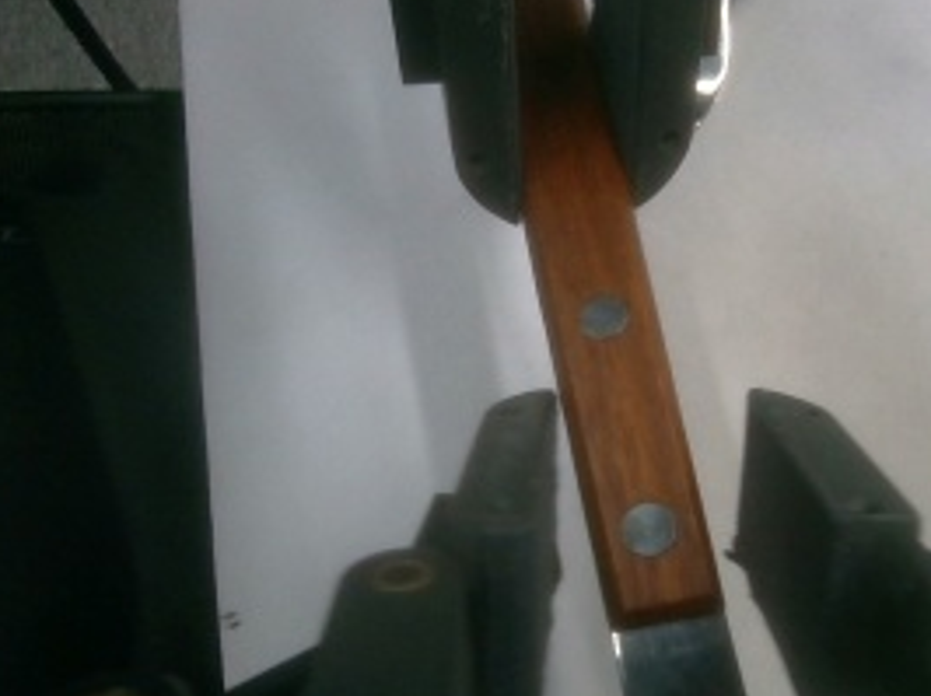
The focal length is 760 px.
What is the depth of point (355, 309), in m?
0.147
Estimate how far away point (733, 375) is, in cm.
15.5
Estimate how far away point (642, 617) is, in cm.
8.2
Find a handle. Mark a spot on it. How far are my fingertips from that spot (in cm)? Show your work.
Where the fingertips would meet: at (643, 443), depth: about 11.2 cm
Handle: at (631, 459), depth: about 8.8 cm
Ahead = object depth - fingertip depth = 8.8 - 11.2 = -2.4 cm
Right of the fingertips: about -0.3 cm
Down from the fingertips: about 0.1 cm
Total distance = sqrt(ahead^2 + right^2 + down^2) = sqrt((-2.4)^2 + (-0.3)^2 + 0.1^2) = 2.4 cm
